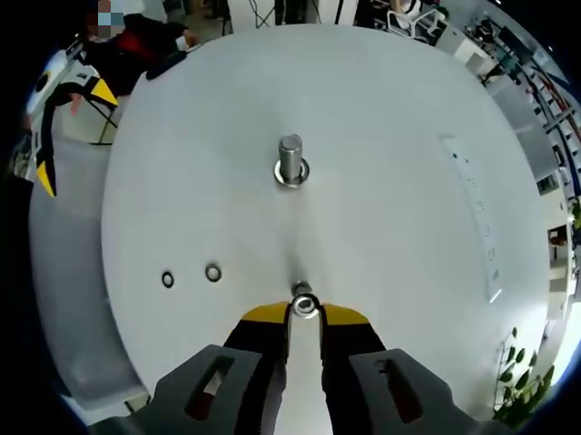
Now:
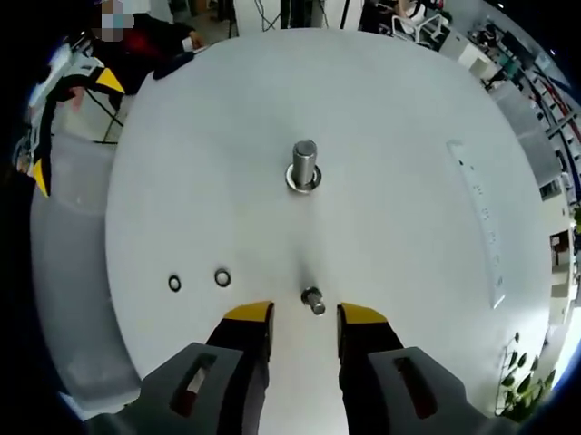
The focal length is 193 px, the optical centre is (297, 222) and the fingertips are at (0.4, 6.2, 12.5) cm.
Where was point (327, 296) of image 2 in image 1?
[318, 291]
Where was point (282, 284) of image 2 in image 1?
[273, 278]
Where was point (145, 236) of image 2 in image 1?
[140, 233]
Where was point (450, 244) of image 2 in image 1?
[444, 240]
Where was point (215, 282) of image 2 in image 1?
[206, 277]
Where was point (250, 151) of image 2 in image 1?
[239, 148]
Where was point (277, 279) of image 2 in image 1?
[268, 274]
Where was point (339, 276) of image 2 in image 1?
[330, 271]
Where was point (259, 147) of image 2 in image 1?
[248, 143]
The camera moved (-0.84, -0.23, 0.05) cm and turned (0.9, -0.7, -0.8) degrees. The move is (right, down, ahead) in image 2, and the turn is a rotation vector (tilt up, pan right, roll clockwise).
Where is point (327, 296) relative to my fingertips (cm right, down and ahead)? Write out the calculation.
Match in image 1: (318, 291)
Lens distortion: small
With the camera's turn undone = (318, 291) rotated by (-0.9, 0.7, 0.8) degrees = (320, 295)
Parallax in x = 320 - 327 = -7 px, too small to triangulate
Estimated depth ≈ 17.7 cm
Right of the camera ≈ 2.9 cm
Down from the camera ≈ 7.3 cm
Offset = (right, down, depth) - fingertips = (2.9, 7.3, 17.7) - (0.4, 6.2, 12.5) = (2.5, 1.1, 5.2) cm
Between the fingers? no
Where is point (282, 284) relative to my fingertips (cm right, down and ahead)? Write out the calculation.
Match in image 1: (273, 278)
Lens distortion: small
With the camera's turn undone = (273, 278) rotated by (-0.9, 0.7, 0.8) degrees = (274, 281)
Parallax in x = 274 - 282 = -8 px, too small to triangulate
Estimated depth ≈ 18.0 cm
Right of the camera ≈ -1.4 cm
Down from the camera ≈ 6.0 cm
Offset = (right, down, depth) - fingertips = (-1.4, 6.0, 18.0) - (0.4, 6.2, 12.5) = (-1.8, -0.2, 5.5) cm
Between the fingers? no
